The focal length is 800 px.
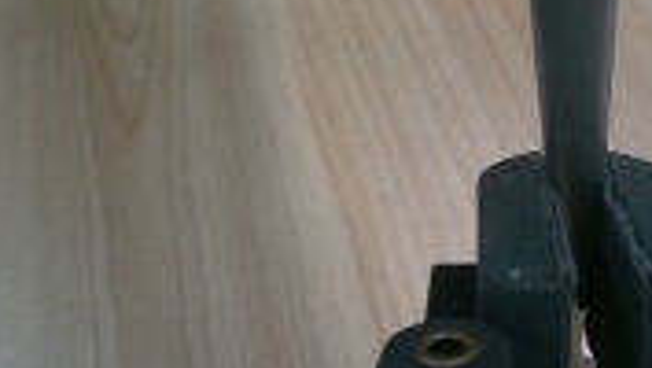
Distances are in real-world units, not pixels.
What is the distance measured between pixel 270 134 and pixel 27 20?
110 millimetres

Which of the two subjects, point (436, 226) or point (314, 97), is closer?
point (436, 226)

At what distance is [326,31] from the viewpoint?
0.955ft

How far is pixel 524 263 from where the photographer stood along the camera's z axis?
0.246 ft

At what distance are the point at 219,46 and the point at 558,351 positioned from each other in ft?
0.779

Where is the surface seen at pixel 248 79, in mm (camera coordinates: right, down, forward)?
(-24, -36, 283)

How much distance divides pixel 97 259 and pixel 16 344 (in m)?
0.030

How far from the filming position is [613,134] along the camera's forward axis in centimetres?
24.4

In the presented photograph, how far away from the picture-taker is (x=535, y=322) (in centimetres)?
7.3

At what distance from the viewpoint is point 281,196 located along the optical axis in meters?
0.252

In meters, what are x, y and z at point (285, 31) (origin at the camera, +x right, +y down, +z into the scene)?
(-0.013, -0.054, 0.294)

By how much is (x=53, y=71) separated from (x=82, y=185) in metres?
0.054

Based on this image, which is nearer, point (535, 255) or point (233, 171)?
point (535, 255)

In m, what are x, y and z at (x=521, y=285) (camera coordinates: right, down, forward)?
(0.018, 0.009, 0.072)

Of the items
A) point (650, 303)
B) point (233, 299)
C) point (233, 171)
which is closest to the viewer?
point (650, 303)

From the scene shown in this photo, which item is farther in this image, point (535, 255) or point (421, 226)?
point (421, 226)

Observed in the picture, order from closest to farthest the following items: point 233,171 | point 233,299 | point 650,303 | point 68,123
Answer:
1. point 650,303
2. point 233,299
3. point 233,171
4. point 68,123

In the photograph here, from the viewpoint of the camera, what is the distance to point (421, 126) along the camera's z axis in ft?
0.849

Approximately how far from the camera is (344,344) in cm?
22.0

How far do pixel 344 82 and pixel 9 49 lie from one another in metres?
0.120

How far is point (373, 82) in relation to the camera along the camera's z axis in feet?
0.897

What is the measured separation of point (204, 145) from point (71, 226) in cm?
4.5

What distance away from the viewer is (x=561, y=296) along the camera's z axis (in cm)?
7.2
